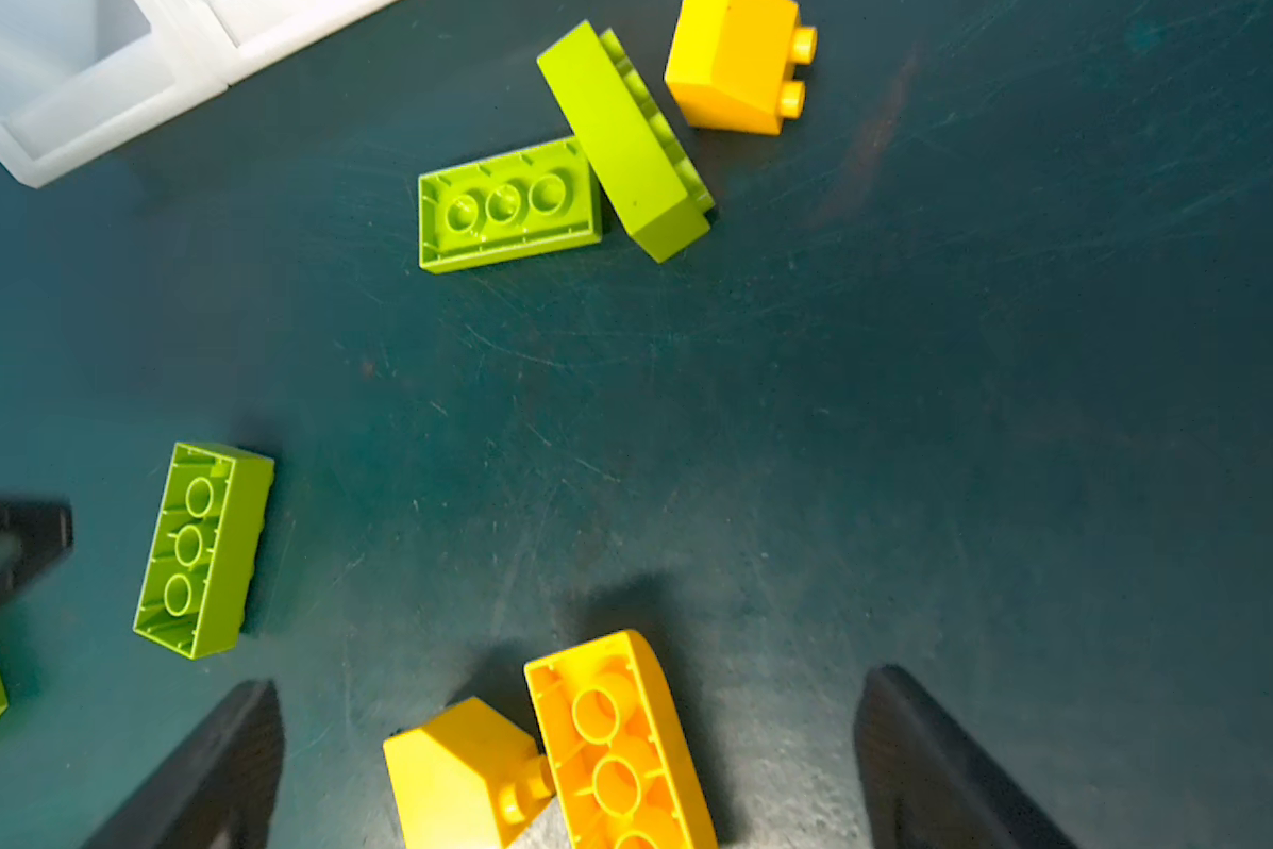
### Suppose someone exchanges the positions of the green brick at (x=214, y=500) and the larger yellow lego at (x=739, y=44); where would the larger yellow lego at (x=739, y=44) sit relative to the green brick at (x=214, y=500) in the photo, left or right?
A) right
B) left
B

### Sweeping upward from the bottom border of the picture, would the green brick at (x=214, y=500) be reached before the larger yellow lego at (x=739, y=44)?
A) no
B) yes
B

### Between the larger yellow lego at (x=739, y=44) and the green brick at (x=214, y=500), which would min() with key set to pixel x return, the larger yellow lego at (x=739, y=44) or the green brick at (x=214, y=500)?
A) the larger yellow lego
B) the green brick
B

